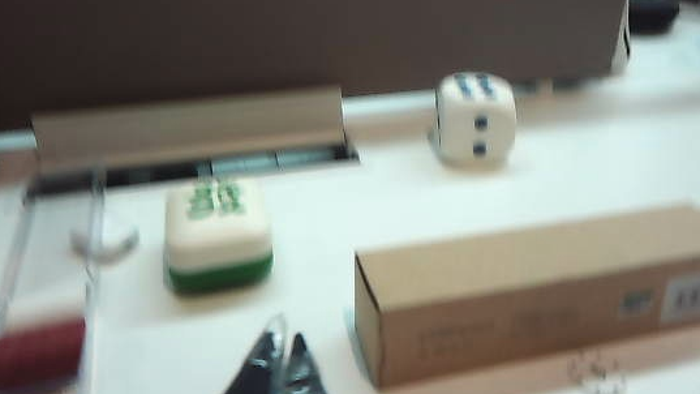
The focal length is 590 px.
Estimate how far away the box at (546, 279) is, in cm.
41.5
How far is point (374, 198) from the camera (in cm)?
62.2
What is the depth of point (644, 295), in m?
0.428
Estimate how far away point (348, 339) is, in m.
0.445
